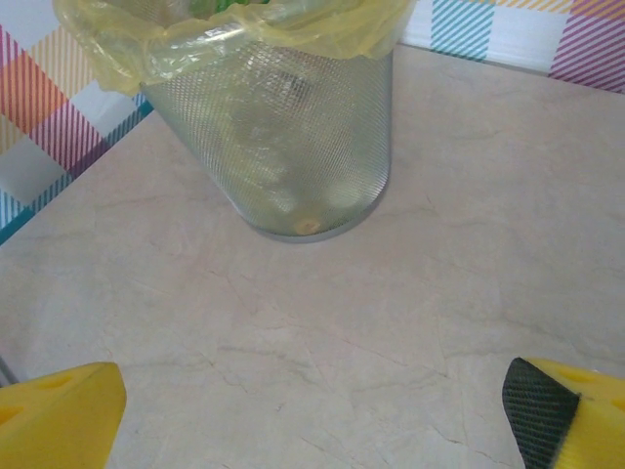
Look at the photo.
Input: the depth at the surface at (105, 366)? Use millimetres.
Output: 87
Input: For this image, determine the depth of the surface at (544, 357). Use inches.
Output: 13.4
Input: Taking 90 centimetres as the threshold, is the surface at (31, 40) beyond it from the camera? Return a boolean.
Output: false
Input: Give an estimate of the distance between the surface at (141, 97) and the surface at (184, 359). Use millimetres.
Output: 531
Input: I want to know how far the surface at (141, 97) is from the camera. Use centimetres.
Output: 72.3
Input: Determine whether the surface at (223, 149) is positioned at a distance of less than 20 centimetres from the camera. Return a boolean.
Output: false
